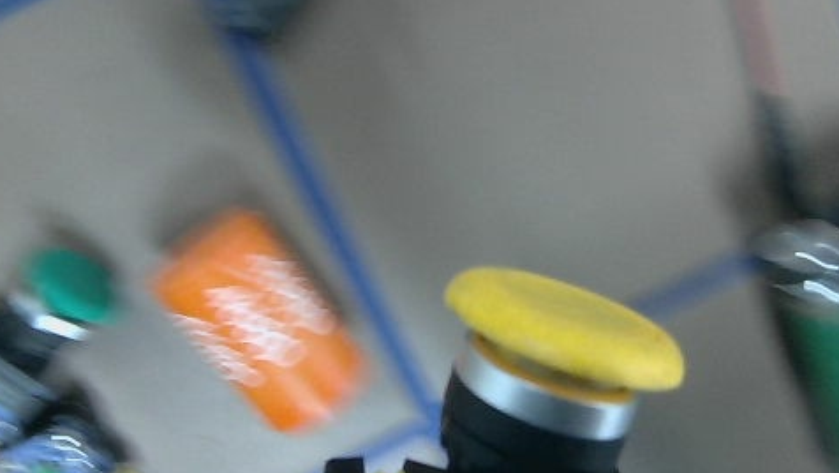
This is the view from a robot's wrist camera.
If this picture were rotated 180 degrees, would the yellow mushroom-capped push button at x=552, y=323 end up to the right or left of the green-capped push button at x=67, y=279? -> left
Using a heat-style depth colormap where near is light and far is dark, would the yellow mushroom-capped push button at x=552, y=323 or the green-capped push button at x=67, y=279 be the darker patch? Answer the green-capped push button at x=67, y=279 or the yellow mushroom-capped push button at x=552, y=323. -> the green-capped push button
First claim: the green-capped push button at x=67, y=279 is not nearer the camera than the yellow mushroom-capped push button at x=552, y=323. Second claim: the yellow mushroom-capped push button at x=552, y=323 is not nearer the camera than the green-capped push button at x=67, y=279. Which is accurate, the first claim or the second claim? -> the first claim
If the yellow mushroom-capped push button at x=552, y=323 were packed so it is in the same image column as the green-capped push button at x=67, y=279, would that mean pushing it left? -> yes
